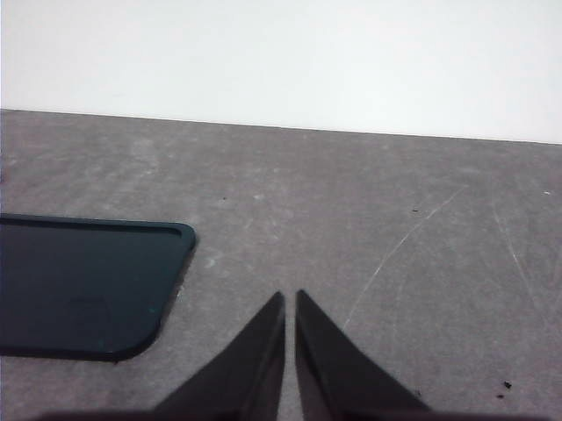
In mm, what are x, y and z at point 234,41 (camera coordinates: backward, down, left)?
(-644, -272, 88)

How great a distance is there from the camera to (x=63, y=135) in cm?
61.4

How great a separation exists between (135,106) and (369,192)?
452 mm

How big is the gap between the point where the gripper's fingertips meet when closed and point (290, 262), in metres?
0.241

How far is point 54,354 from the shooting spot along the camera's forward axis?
0.259 m

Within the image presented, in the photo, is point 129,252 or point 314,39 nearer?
point 129,252

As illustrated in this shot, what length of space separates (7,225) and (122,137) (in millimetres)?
273

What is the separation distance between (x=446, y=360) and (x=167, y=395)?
18.6cm

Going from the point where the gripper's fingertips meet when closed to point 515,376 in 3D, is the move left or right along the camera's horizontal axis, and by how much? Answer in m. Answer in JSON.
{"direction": "right", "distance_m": 0.151}

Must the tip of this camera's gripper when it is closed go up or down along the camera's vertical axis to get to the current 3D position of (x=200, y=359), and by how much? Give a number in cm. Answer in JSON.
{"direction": "down", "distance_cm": 7.1}

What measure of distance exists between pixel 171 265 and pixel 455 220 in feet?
1.021

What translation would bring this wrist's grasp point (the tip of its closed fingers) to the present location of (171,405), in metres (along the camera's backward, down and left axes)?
(0.055, 0.004, 0.021)

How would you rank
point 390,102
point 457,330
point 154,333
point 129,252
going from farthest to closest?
point 390,102, point 129,252, point 457,330, point 154,333

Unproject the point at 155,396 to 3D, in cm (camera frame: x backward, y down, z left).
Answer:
(-23.9, 11.3, 7.9)

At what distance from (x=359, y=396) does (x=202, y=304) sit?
0.256 m

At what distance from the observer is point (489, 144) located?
68.9 centimetres

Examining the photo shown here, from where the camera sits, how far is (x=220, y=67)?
0.664 meters

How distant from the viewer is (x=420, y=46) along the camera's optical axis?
2.080 feet

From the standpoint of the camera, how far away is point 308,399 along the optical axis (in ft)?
0.337

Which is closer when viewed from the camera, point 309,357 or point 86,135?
point 309,357

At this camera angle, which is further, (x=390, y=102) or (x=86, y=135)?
(x=390, y=102)

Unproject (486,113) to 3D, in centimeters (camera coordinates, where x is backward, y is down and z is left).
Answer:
(-67.7, -16.3, -33.6)

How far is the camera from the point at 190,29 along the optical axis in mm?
639

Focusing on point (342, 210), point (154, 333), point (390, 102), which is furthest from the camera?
point (390, 102)

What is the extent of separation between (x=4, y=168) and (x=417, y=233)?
0.508 meters

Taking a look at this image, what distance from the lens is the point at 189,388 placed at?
0.074 meters

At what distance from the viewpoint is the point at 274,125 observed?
708mm
